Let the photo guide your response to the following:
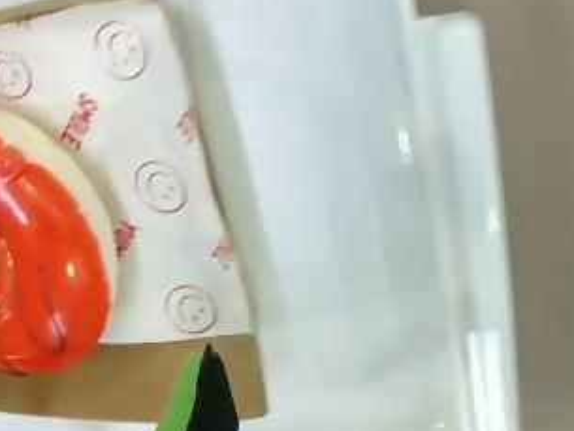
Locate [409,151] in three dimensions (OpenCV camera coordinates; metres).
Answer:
(0.034, -0.018, 0.189)

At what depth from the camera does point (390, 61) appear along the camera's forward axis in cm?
17.8

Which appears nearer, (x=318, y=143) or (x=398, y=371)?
(x=318, y=143)

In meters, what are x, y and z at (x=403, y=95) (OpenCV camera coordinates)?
(0.032, -0.033, 0.181)

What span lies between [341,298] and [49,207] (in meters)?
0.09

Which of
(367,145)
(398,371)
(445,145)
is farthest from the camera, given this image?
(398,371)

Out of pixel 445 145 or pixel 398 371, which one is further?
pixel 398 371

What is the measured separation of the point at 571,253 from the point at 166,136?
0.13 metres

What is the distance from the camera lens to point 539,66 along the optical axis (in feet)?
0.59

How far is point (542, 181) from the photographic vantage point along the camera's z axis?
0.643ft

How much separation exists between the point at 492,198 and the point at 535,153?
3.1 cm

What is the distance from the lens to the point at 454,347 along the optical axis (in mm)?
203

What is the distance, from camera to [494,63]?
0.601ft

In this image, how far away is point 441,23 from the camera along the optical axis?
15.6 centimetres

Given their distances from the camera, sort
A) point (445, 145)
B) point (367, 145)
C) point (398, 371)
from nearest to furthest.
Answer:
point (445, 145)
point (367, 145)
point (398, 371)

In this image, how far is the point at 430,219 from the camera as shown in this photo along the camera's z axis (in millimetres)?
196

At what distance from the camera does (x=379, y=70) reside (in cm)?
18.0

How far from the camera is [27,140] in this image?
18.9 centimetres

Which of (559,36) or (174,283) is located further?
(174,283)

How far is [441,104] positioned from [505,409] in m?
0.10

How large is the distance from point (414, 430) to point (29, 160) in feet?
0.51

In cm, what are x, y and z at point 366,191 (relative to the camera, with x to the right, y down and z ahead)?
(2.3, -0.7, 19.7)

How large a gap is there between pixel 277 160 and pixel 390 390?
0.291ft
